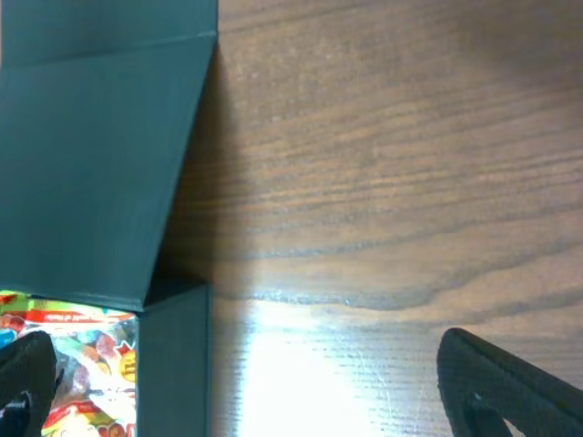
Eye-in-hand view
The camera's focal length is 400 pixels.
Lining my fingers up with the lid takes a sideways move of one hundred twenty millimetres to the left.
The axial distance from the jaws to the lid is one hundred thirty-eight millimetres.
